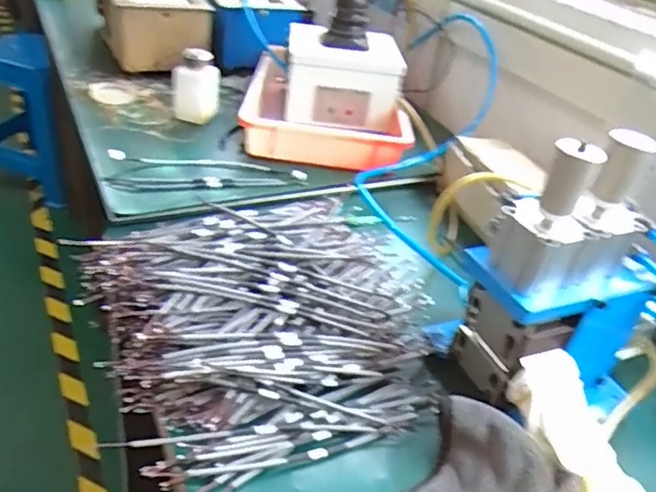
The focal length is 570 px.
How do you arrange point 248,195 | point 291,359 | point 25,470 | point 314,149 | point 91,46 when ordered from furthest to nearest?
point 25,470 → point 91,46 → point 314,149 → point 248,195 → point 291,359

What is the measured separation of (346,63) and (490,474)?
2.077 feet

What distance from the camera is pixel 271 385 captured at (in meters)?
0.477

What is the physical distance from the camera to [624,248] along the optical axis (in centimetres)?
47.6

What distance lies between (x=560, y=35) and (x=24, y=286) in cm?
148.0

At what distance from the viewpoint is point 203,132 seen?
0.875 m

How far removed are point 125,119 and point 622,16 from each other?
0.713 m

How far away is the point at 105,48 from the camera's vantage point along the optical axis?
117.8cm

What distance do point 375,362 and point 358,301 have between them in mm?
60

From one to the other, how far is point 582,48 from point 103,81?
0.739 m

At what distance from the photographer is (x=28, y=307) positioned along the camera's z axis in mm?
1590

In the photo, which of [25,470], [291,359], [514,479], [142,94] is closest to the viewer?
[514,479]

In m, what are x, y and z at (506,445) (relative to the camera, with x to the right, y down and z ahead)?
(0.141, 0.157, 0.450)

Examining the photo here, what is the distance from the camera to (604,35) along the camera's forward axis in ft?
2.371

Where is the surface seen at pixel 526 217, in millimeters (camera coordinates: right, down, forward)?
(155, -23, 447)

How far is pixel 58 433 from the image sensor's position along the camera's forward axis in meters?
1.565

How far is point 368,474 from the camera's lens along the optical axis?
1.542 ft

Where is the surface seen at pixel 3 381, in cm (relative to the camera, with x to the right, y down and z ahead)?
(-92.0, 38.3, 160.2)

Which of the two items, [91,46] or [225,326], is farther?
[91,46]

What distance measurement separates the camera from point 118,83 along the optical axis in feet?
3.164

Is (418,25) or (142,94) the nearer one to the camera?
(142,94)

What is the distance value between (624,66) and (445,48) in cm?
34.5

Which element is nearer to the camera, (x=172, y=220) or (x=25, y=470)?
(x=172, y=220)
